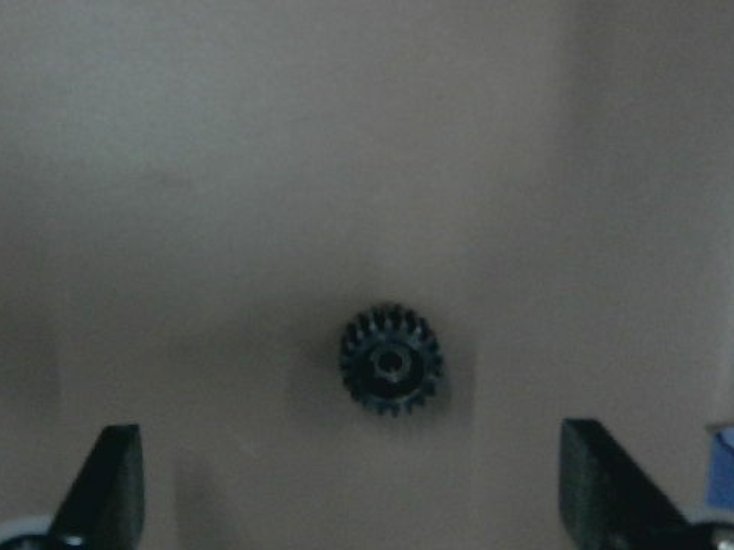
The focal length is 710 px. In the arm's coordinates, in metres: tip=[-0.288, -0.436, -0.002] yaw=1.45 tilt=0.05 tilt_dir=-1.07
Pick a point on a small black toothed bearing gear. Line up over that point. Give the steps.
Small black toothed bearing gear: pixel (393, 358)
Where the gripper would land: (345, 429)
Error right in the picture ~ 0.011 m
Error up in the picture ~ 0.018 m
Picture right, in the arm's axes = (cos(yaw), sin(yaw)) = (cos(1.45), sin(1.45)) = (0.121, 0.993)
Picture up, in the arm's axes = (-sin(yaw), cos(yaw)) = (-0.993, 0.121)
Move = error right * picture right + error up * picture up = 0.011 * (0.121, 0.993) + 0.018 * (-0.993, 0.121) = (-0.017, 0.013) m
New position = tip + move = (-0.288, -0.436) + (-0.017, 0.013) = (-0.305, -0.423) m
Length of the move = sqrt((-0.017)**2 + 0.013**2) = 0.021 m
Already lined up (within 0.02 m)? 0.021 >= 0.02, so no
